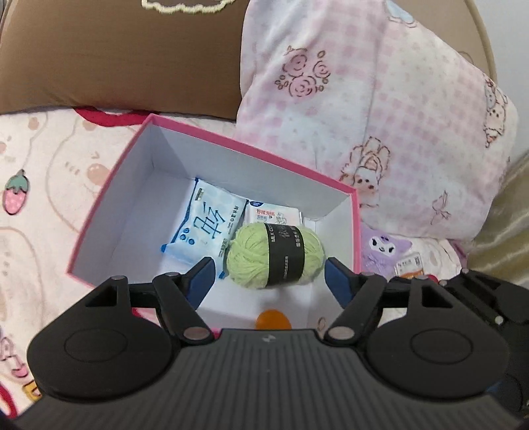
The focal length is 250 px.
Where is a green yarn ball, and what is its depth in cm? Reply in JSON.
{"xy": [276, 255], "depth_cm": 27.5}
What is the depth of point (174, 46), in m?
0.290
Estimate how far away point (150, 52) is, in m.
0.289
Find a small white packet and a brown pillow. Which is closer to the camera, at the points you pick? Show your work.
Small white packet: pixel (273, 215), depth: about 35.4 cm
Brown pillow: pixel (119, 53), depth: about 27.9 cm
Compare the depths: 27.9 < 35.4
Answer: brown pillow
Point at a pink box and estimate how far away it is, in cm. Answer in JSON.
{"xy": [109, 195], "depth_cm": 21.4}
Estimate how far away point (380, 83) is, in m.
0.304
